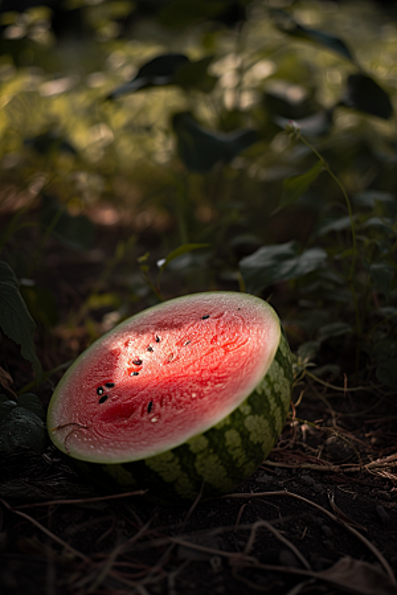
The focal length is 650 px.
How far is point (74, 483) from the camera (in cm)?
59.3
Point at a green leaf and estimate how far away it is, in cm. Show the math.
Location: (278, 265)
Opposite edges: (241, 273), (326, 253)
Size in the image = √((326 − 241)² + (273 − 253)²) = 87 px
Physical size ≈ 9.8 cm
Depth = focal length × physical size ÷ size in the image = 650 × 9.8 ÷ 87 = 73.2 cm
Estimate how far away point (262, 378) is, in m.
0.556
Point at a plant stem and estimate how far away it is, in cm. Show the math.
Location: (352, 229)
Opposite edges: (297, 131), (357, 361)
Size in the image = √((357 − 297)² + (361 − 131)²) = 238 px
Physical size ≈ 25.1 cm
Depth = focal length × physical size ÷ size in the image = 650 × 25.1 ÷ 238 = 68.6 cm
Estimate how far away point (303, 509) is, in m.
0.589
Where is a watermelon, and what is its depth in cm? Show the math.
Location: (177, 398)
Opposite edges: (64, 451), (286, 345)
Size in the image = √((286 − 64)² + (451 − 345)²) = 246 px
Physical size ≈ 22.0 cm
Depth = focal length × physical size ÷ size in the image = 650 × 22.0 ÷ 246 = 58.1 cm
